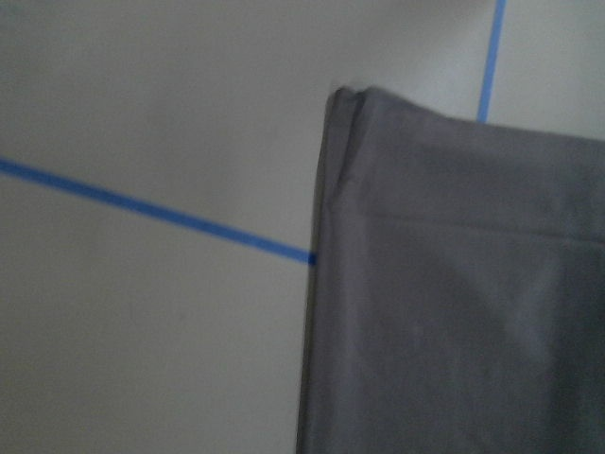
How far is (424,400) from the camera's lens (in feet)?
0.977

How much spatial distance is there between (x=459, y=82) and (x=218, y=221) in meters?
0.201

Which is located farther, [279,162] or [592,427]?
[592,427]

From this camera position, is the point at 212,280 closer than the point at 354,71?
Yes

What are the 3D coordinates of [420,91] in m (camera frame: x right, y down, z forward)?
(0.083, -0.098, 0.312)

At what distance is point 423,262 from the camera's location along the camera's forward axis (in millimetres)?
297

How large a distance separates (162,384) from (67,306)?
0.230 feet

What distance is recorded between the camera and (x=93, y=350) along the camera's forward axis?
9.88 inches

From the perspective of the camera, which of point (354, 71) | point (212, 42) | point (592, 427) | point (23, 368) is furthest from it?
point (592, 427)

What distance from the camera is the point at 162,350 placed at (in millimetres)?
260

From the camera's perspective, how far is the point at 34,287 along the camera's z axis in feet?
0.796

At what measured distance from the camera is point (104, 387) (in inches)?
9.97

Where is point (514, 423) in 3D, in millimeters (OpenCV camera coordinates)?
(151, 138, 313)

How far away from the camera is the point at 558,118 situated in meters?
0.332

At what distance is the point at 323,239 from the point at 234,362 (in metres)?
0.095

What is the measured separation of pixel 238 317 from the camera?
272mm

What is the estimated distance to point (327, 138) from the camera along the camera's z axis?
11.68 inches

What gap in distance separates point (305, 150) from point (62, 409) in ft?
0.690

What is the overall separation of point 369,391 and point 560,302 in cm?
15.9

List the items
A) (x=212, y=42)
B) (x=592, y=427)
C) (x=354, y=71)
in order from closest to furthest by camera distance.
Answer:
(x=212, y=42) < (x=354, y=71) < (x=592, y=427)

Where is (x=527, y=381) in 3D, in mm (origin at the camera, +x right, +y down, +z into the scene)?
(161, 109, 315)

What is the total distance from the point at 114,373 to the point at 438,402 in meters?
0.209
